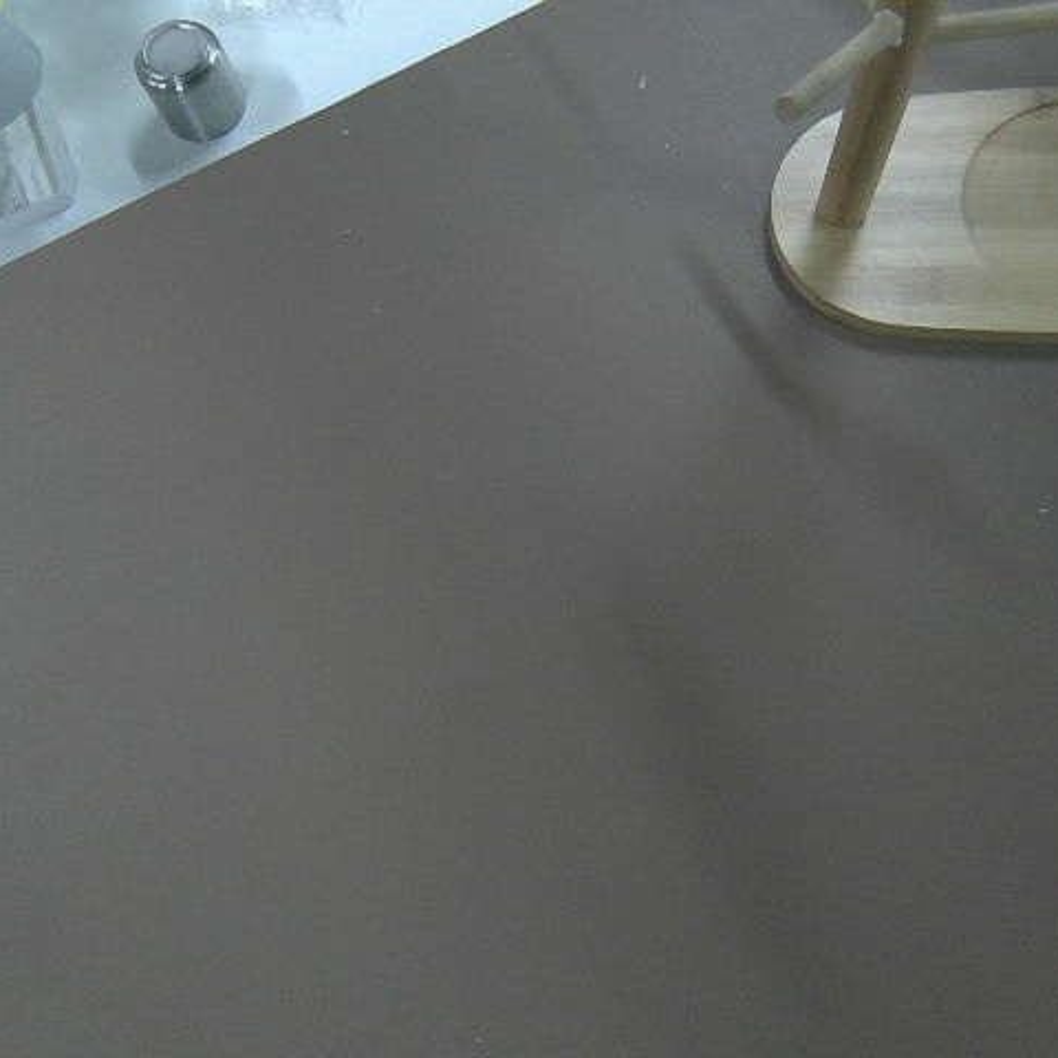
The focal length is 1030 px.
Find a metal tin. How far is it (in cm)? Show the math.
Location: (188, 76)
Edges: (151, 101), (230, 61)
Size in pixels = sqrt((230 - 151)^2 + (101 - 61)^2) = 89 px
Real size: about 5.6 cm
Distance = focal length * real size / size in pixels = 1030 * 5.6 / 89 = 64.8 cm
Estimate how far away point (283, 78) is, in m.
0.70
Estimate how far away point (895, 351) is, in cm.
48.5
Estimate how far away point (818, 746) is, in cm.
43.4
